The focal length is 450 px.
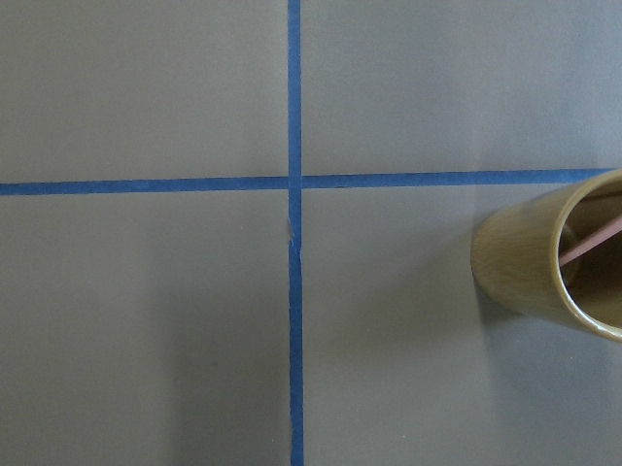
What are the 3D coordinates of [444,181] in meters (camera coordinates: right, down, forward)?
(0.101, -0.038, 0.342)

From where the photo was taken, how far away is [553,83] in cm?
34.1

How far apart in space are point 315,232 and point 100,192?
174 mm

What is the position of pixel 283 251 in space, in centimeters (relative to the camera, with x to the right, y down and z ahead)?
(-2.2, 1.6, 34.7)

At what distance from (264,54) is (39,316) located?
0.898 ft

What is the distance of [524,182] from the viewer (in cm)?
33.9

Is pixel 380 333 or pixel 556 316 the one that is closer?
pixel 556 316

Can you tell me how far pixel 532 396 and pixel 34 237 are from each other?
40.3 cm

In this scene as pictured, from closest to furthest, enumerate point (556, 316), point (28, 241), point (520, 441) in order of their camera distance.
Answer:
point (556, 316) → point (520, 441) → point (28, 241)

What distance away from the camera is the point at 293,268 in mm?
346

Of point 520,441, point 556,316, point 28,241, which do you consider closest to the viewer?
point 556,316

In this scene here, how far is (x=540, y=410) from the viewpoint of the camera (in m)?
0.331

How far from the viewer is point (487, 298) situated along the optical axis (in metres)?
0.337

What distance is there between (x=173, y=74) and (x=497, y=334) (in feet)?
1.053

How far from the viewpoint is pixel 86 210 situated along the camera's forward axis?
357 millimetres

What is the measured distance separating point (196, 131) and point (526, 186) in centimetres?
25.7

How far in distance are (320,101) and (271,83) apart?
0.135 feet

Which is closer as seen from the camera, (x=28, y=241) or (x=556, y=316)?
(x=556, y=316)

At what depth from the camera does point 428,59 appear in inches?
13.67

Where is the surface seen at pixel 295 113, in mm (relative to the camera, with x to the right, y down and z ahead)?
(-13, -93, 351)

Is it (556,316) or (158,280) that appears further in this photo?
(158,280)

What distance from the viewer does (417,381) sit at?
1.105ft

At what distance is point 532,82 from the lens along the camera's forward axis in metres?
0.342
